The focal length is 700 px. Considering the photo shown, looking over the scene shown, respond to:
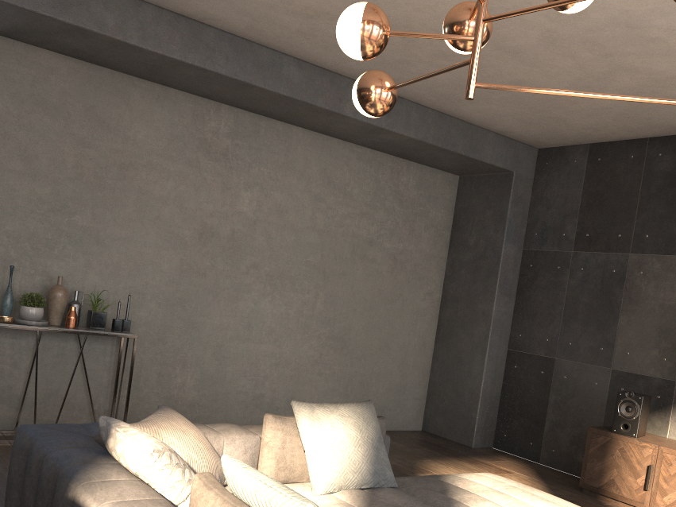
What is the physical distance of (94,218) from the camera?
17.5 feet

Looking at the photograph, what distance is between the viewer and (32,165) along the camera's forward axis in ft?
16.6

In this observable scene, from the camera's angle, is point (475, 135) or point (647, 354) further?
point (475, 135)

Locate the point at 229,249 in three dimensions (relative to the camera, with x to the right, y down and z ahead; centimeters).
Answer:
(-92, -3, 602)

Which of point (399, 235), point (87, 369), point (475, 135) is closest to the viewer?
point (87, 369)

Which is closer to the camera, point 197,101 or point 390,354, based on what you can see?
point 197,101

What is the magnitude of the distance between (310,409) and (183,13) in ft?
9.59

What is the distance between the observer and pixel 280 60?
5.39 meters

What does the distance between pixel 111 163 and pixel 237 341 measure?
181cm

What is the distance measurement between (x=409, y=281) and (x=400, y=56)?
2.72 metres

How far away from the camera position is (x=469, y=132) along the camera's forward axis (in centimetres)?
660

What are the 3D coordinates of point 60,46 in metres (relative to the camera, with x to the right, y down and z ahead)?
(-1.92, -1.42, 4.99)

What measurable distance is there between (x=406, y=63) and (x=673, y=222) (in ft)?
8.65

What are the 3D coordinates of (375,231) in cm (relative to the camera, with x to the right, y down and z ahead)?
(37, -21, 695)

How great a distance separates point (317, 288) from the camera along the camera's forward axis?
6567 millimetres

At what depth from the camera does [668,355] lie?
18.9 ft

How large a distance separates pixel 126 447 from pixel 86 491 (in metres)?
0.24

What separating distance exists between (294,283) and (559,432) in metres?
2.83

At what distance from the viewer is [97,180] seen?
534cm

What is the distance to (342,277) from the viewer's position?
22.1 ft

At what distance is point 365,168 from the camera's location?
269 inches

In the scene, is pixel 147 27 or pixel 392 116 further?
pixel 392 116

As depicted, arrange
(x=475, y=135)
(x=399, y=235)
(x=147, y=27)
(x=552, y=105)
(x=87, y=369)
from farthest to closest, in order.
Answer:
(x=399, y=235)
(x=475, y=135)
(x=552, y=105)
(x=87, y=369)
(x=147, y=27)
